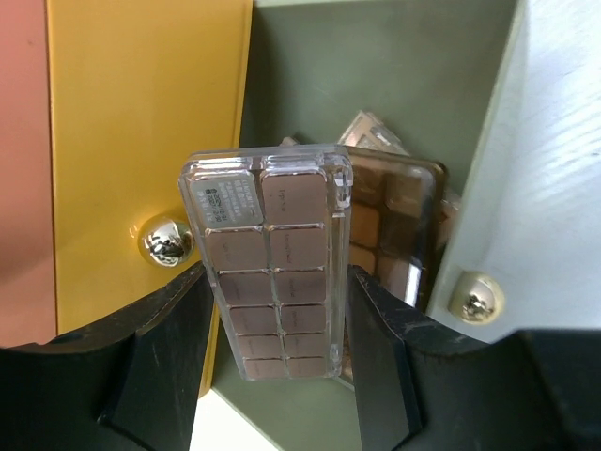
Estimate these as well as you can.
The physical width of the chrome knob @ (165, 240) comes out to 2.2 cm.
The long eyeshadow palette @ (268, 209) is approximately 4.8 cm in width.
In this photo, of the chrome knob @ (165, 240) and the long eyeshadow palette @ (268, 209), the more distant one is the chrome knob.
